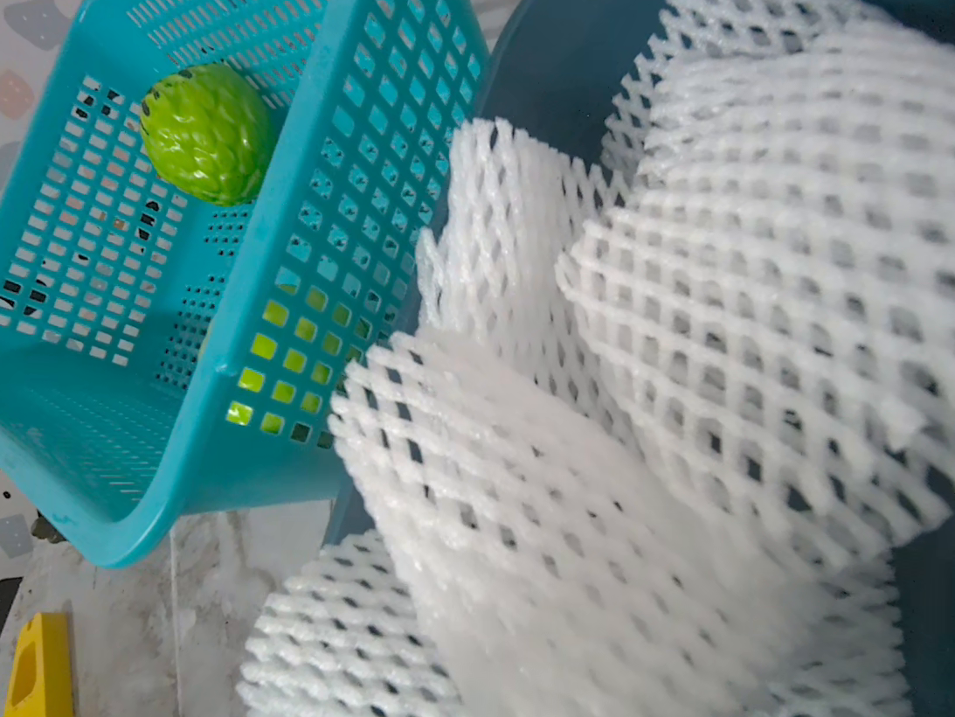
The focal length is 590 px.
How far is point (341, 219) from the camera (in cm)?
19.8
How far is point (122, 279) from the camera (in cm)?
41.3
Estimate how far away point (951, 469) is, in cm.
9.2
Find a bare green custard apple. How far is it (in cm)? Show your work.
Pixel: (210, 130)
Endpoints: (155, 165), (266, 110)
Size in the image = sqrt((266 - 155)^2 + (165 - 110)^2) = 124 px
Actual size ≈ 7.1 cm
Distance = focal length * actual size / size in the image = 590 * 7.1 / 124 = 33.8 cm
